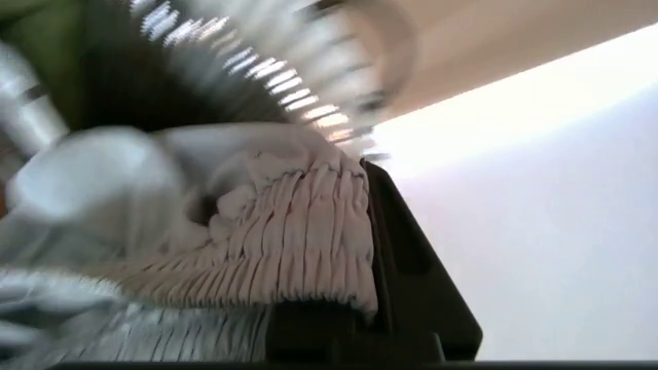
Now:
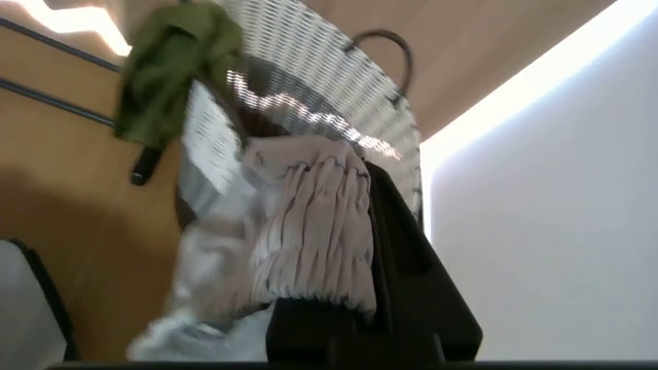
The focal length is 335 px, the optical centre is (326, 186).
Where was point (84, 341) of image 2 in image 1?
out of view
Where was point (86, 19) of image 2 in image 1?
out of view
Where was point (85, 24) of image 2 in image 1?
out of view
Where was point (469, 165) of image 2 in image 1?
[424, 174]
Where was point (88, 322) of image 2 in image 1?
out of view
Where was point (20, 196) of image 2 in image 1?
out of view
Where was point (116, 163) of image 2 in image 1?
out of view
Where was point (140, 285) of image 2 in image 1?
out of view
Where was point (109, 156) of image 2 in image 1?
out of view
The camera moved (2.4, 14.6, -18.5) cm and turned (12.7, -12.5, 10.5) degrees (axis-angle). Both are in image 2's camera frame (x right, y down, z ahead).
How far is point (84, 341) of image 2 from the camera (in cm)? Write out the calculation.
Match in image 1: out of view, so can't triangulate
Depth ≈ 62.9 cm
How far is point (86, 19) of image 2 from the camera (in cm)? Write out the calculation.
Match in image 1: out of view, so can't triangulate
Depth ≈ 83.5 cm
